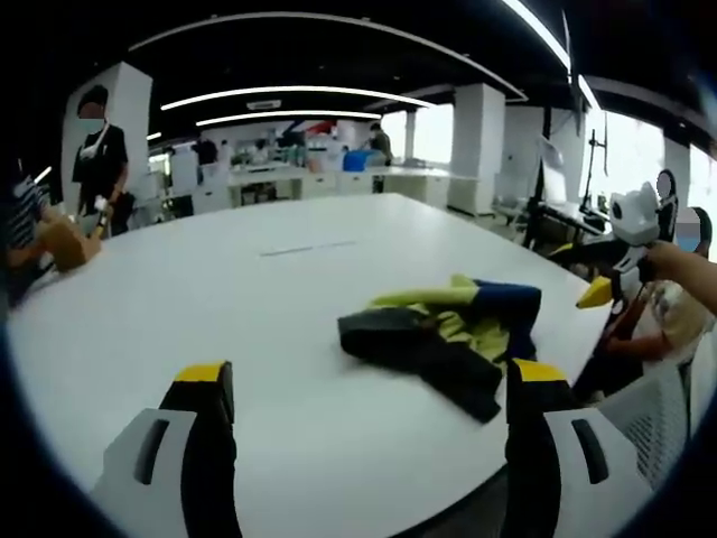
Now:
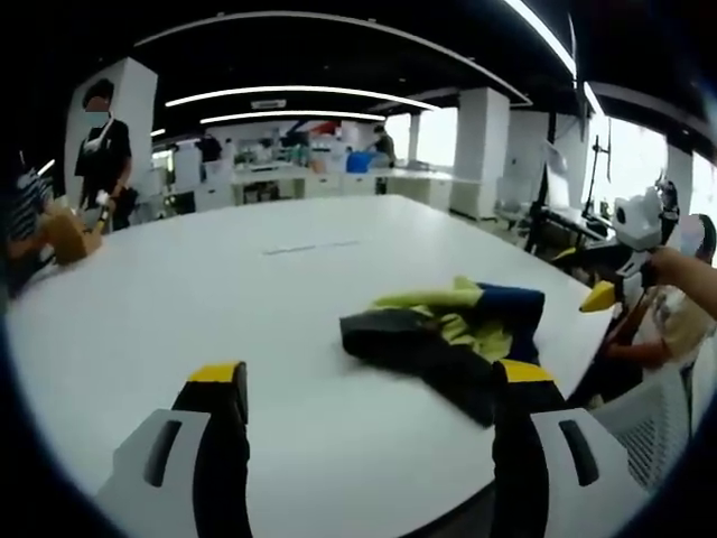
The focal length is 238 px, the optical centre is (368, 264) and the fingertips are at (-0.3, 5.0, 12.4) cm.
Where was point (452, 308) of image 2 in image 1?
[448, 306]
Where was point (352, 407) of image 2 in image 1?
[349, 405]
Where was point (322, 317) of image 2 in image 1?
[318, 317]
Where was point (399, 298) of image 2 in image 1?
[396, 297]
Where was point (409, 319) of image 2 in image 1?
[406, 317]
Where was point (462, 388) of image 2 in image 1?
[460, 385]
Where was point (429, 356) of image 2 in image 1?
[427, 354]
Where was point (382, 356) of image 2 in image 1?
[380, 355]
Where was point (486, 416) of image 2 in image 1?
[485, 412]
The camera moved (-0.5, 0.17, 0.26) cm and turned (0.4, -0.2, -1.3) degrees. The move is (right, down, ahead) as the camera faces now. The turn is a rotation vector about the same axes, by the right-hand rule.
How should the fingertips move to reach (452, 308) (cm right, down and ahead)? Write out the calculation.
In image 1: (448, 306)
Lens distortion: small
Corrected for the turn = (448, 306) rotated by (-0.4, 0.2, 1.3) degrees = (448, 310)
Parallax in x = 448 - 452 = -4 px, too small to triangulate
Estimated depth: about 30.4 cm
Right of the camera: about 11.2 cm
Down from the camera: about 6.0 cm
From the fingertips = (right, down, depth) - fingertips = (11.2, 6.0, 30.4) - (-0.3, 5.0, 12.4) = (11.5, 1.0, 18.0) cm
Would the fingertips close on that exact spot? no
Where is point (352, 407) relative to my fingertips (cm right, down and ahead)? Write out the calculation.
In image 1: (349, 405)
Lens distortion: too large to triangulate
Estimated depth: about 21.1 cm
Right of the camera: about -1.7 cm
Down from the camera: about 14.6 cm
From the fingertips = (right, down, depth) - fingertips = (-1.7, 14.6, 21.1) - (-0.3, 5.0, 12.4) = (-1.4, 9.6, 8.7) cm
Would the fingertips close on that exact spot? no
